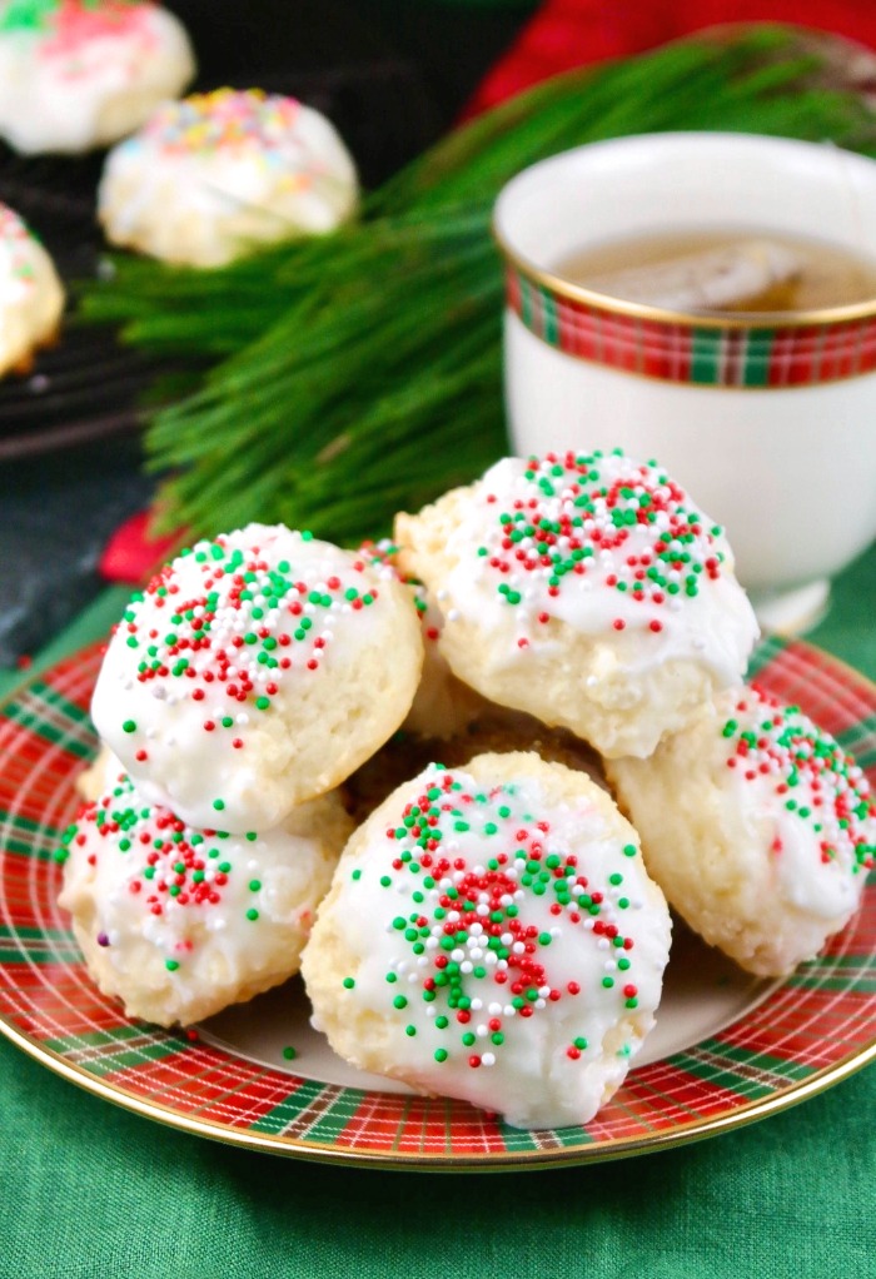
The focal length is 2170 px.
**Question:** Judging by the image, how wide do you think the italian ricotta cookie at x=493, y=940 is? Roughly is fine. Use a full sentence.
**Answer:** The italian ricotta cookie at x=493, y=940 is roughly 2 inches across.

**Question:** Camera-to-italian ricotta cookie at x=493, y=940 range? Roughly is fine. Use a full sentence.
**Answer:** The depth at the italian ricotta cookie at x=493, y=940 is 12 inches.

